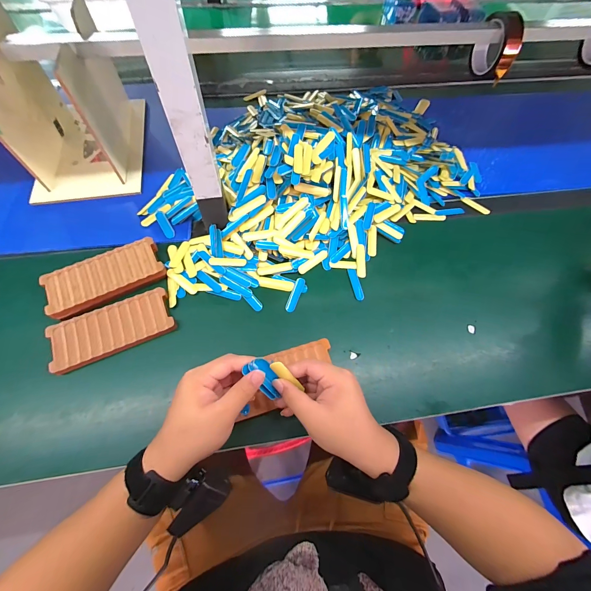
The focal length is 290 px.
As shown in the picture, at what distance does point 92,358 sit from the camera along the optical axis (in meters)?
0.42

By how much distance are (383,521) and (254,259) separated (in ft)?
1.59

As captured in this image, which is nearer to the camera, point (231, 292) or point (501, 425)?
point (231, 292)

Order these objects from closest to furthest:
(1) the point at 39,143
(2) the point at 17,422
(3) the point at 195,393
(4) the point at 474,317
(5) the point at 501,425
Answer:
(3) the point at 195,393 → (2) the point at 17,422 → (4) the point at 474,317 → (1) the point at 39,143 → (5) the point at 501,425

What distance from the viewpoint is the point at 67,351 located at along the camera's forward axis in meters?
0.42

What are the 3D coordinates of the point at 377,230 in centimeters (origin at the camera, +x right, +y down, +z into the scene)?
(15.3, -12.2, 54.3)

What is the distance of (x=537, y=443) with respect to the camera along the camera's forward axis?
2.202 feet

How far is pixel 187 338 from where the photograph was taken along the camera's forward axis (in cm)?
45.7

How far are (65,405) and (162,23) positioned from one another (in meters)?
0.47

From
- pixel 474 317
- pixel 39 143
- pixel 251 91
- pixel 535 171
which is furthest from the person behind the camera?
pixel 251 91

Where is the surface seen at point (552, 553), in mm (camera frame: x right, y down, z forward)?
(246, 247, 279)

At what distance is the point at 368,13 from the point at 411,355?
1.64 meters

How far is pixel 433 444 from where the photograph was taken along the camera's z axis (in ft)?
3.70

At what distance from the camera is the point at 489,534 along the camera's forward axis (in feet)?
0.94

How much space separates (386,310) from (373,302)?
0.03 m

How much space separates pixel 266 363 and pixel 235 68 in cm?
128.9

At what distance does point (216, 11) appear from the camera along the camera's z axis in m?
0.98

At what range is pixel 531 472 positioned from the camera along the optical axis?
702 millimetres

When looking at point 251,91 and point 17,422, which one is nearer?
point 17,422

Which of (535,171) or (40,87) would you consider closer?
(40,87)

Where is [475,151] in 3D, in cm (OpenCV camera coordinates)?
(42.1, -33.6, 67.8)

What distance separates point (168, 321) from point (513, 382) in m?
0.54

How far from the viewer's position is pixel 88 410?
402mm
